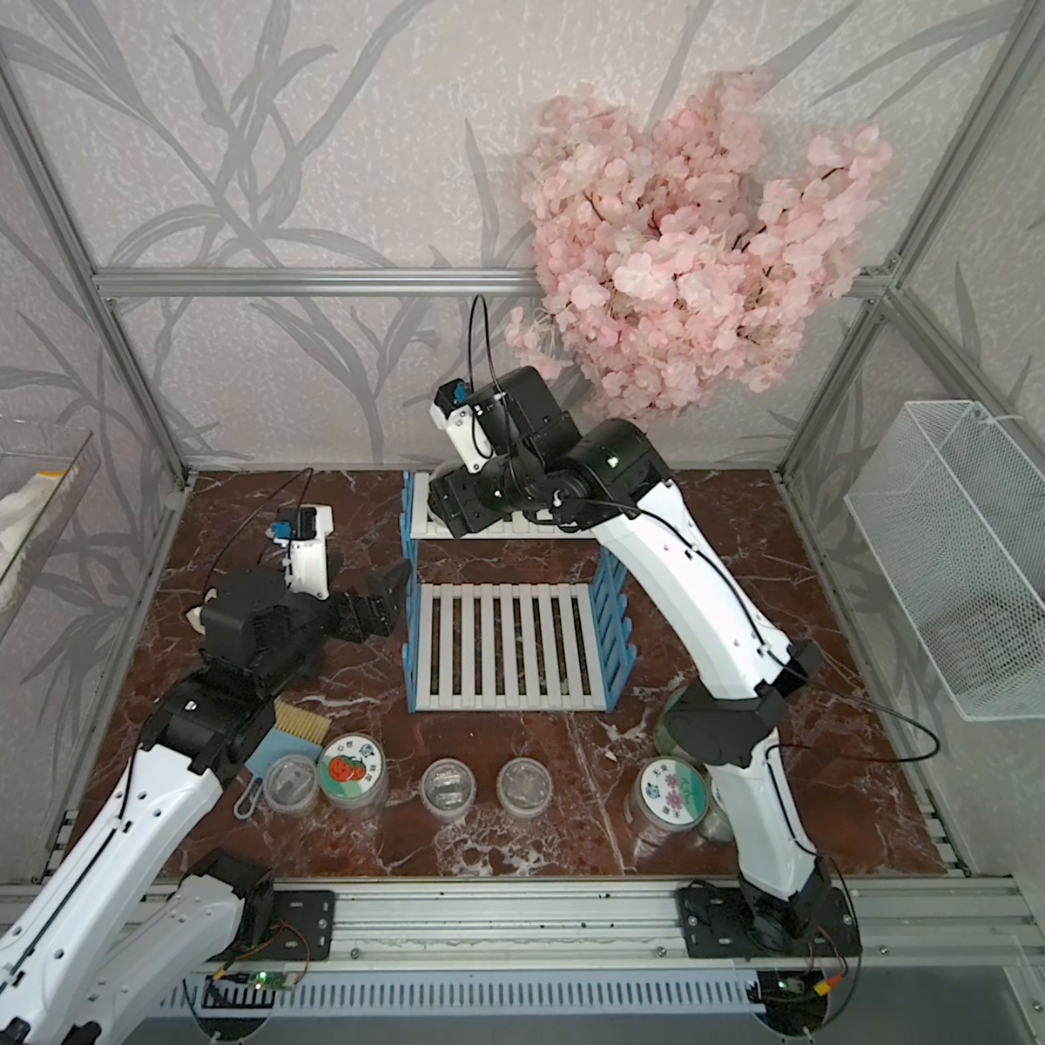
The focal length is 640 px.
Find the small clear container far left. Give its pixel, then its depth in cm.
(291, 784), 80.0 cm
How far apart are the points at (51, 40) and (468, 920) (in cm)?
114.4
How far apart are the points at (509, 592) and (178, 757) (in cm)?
61.9
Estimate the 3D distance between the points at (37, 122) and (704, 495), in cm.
115.5
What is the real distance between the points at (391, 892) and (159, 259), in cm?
93.3
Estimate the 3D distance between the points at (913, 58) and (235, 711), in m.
1.049
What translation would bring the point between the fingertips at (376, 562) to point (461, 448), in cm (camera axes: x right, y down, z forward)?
9.5, -11.9, -7.4
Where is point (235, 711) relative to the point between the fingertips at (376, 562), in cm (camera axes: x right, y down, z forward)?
-8.9, 11.0, -20.1
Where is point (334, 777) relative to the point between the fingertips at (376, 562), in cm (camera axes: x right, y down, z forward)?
-5.8, 26.4, 5.7
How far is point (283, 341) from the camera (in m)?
1.060
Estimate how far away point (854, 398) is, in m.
1.087
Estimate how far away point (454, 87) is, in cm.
79.2
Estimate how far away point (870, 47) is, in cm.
76.2
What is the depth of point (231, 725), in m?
0.510
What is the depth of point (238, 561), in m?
1.098
